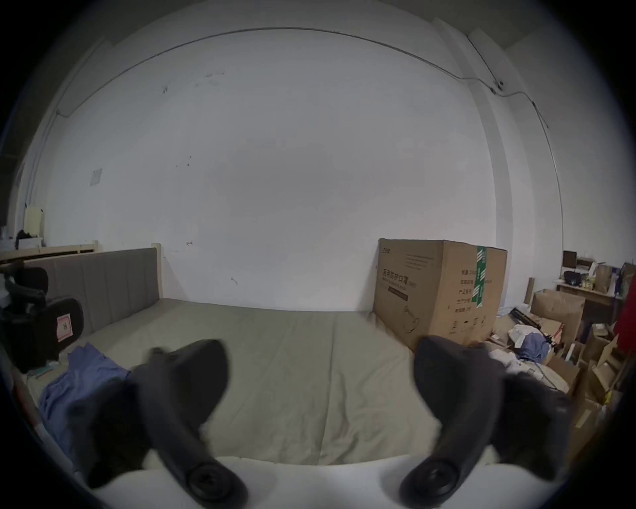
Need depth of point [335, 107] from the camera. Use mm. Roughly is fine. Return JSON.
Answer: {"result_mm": 1096}
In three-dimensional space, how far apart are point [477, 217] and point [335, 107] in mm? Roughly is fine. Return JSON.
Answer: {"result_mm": 1560}
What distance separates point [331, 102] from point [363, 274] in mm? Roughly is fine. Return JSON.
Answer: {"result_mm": 1274}
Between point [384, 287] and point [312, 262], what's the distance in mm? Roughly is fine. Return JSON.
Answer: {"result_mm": 471}
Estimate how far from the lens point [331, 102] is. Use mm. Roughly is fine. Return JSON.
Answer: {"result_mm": 1089}
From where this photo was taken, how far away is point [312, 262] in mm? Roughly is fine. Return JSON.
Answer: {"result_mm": 1165}
